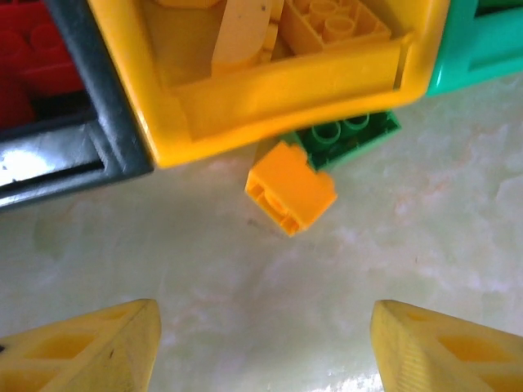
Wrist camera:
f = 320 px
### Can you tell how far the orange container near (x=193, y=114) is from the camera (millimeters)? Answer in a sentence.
From the viewpoint of this photo, the orange container near (x=193, y=114) is 113 millimeters away.

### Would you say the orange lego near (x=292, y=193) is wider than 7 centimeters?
No.

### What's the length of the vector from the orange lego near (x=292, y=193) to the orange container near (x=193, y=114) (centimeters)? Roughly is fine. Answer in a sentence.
As the crow flies, the orange lego near (x=292, y=193) to the orange container near (x=193, y=114) is 5 centimeters.

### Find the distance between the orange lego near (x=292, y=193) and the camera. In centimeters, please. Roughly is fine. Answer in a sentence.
The orange lego near (x=292, y=193) appears at a camera distance of 12 centimeters.

